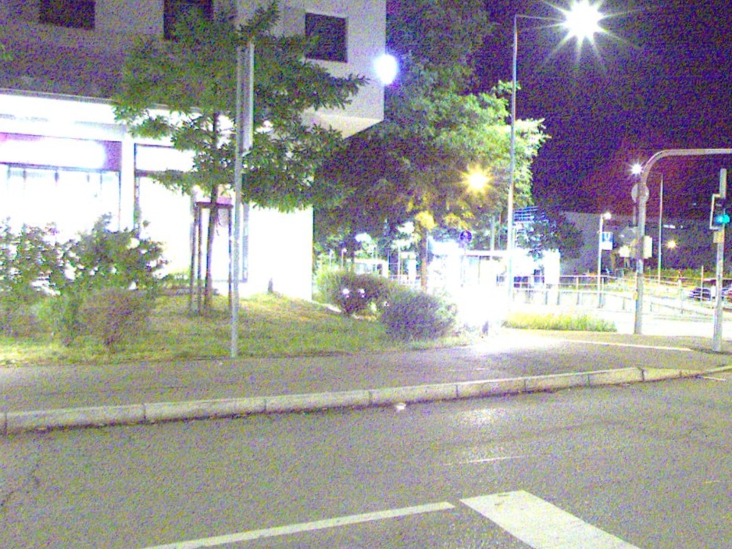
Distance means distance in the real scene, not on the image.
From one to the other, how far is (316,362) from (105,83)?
10.8 meters

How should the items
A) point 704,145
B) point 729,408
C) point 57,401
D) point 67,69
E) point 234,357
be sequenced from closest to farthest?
1. point 57,401
2. point 729,408
3. point 234,357
4. point 67,69
5. point 704,145

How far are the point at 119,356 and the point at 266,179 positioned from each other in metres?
5.29

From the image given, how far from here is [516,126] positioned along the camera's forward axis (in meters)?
32.1

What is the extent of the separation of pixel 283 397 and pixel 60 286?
17.9ft

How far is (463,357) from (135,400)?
4.51m

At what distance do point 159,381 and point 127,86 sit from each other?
7814 mm

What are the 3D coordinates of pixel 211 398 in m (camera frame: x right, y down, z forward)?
(-1.41, 1.11, 7.44)

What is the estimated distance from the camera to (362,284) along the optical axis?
1770cm

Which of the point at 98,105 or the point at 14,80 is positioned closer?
the point at 14,80

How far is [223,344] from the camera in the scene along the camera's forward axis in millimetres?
10318

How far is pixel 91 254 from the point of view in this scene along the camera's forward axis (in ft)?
39.1

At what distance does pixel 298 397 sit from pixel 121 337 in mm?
3835

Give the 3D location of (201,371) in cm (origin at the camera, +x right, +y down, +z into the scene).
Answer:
(-172, 99, 854)

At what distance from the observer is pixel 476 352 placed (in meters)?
10.3

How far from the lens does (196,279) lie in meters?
17.3

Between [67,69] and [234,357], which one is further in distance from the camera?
[67,69]

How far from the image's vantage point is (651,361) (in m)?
10.5

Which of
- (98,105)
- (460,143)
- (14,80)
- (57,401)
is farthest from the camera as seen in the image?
(460,143)

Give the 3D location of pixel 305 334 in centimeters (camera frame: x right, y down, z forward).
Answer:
(-88, 88, 1195)

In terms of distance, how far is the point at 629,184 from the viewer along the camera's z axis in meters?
21.5

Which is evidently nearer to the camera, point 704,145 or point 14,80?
point 14,80

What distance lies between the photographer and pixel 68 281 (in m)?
11.5
